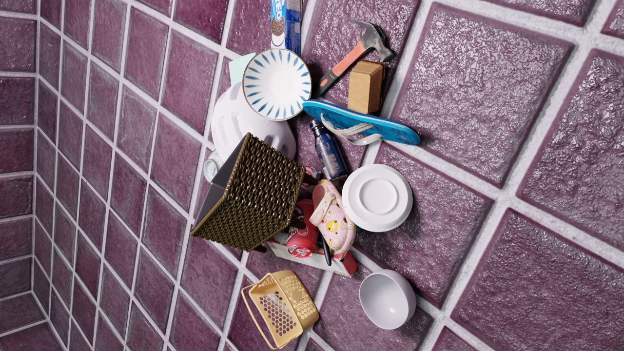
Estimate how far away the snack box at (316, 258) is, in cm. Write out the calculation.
Edges: (267, 241), (357, 267)
Actual size ~ 25.1 cm
Apparent size = sqrt((357 - 267)**2 + (267 - 241)**2) = 94 px
Focal length ~ 450 px
Distance from the camera = focal length * actual size / apparent size = 450 * 25.1 / 94 = 120.2 cm
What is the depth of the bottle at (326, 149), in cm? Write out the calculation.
Edges: (315, 118), (338, 178)
Actual size ~ 16.0 cm
Apparent size = sqrt((338 - 315)**2 + (178 - 118)**2) = 64 px
Distance from the camera = focal length * actual size / apparent size = 450 * 16.0 / 64 = 112.5 cm
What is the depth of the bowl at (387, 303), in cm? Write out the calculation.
Edges: (387, 269), (387, 329)
Actual size ~ 14.0 cm
Apparent size = 329 - 269 = 60 px
Distance from the camera = focal length * actual size / apparent size = 450 * 14.0 / 60 = 105.0 cm
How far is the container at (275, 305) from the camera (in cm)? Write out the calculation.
Edges: (262, 277), (298, 336)
Actual size ~ 18.9 cm
Apparent size = sqrt((298 - 262)**2 + (336 - 277)**2) = 69 px
Distance from the camera = focal length * actual size / apparent size = 450 * 18.9 / 69 = 123.3 cm
